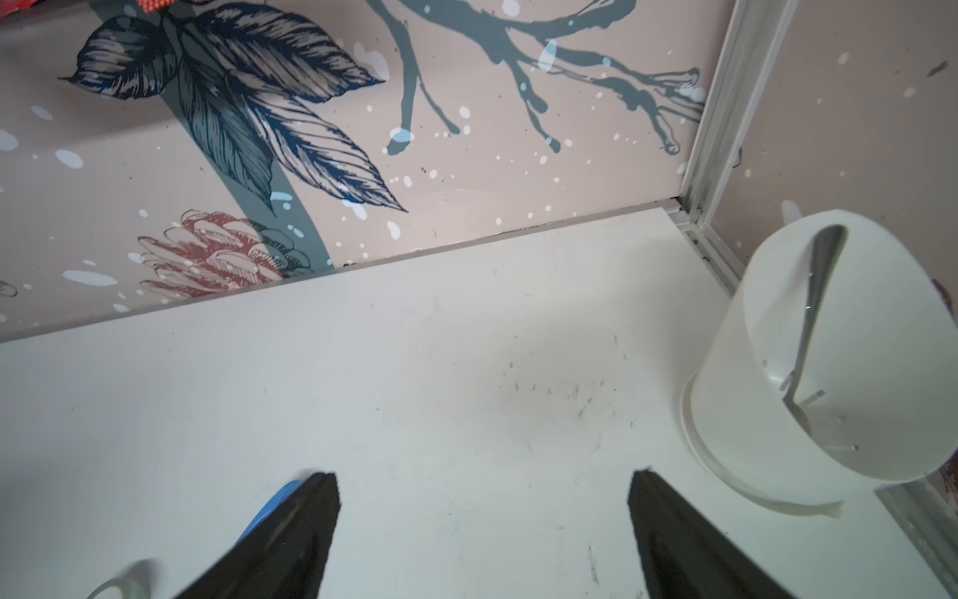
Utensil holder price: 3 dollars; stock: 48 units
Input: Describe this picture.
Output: A white, slightly marked tabletop holds a white cylindrical container with a slanted opening and a utensil-like item inside, with dark gripper fingers at the bottom and floral-patterned panels behind.
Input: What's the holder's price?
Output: The utensil holder costs 3 dollars.
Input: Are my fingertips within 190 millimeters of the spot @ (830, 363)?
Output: No.
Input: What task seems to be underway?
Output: Possibly picking up or moving tabletop items
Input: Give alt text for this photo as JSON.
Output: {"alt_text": "White tabletop with a slant-topped white container, dark gripper fingers and a floral backdrop"}
